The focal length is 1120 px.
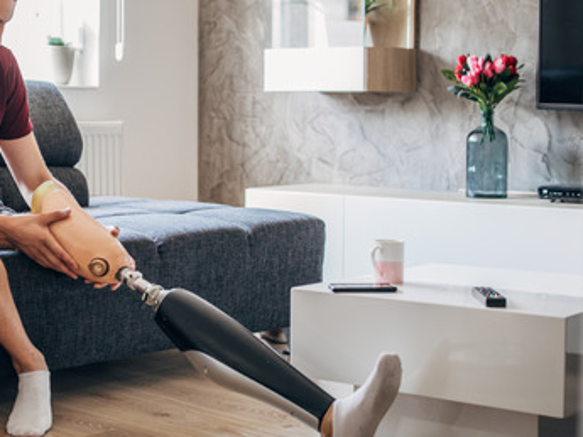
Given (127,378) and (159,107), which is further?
(159,107)

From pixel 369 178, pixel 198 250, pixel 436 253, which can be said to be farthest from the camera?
pixel 369 178

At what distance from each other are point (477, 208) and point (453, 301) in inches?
60.3

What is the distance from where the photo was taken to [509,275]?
2.86 meters

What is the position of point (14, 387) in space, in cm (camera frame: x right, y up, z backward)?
(-72, -44, -288)

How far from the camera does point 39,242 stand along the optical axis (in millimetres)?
2482

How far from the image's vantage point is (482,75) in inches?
158

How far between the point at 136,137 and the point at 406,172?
1.20 m

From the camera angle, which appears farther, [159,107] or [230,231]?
[159,107]

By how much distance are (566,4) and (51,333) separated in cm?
232

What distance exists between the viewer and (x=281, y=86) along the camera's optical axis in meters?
4.53

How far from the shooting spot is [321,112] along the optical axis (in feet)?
15.7

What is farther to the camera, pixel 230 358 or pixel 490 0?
pixel 490 0

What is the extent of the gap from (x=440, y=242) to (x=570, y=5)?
956mm

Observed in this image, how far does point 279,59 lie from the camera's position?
14.9ft

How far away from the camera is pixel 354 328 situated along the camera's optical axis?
243cm

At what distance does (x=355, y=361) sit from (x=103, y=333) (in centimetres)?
69

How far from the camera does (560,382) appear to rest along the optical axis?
2135mm

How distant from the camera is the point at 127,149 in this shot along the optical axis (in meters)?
4.83

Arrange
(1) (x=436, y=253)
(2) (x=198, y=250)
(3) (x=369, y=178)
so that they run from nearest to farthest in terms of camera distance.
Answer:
(2) (x=198, y=250) < (1) (x=436, y=253) < (3) (x=369, y=178)

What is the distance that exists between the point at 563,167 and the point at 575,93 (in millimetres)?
270

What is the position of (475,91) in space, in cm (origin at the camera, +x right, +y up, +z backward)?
(65, 45, -402)

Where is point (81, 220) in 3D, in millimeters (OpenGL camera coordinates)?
(-474, -4, -2510)
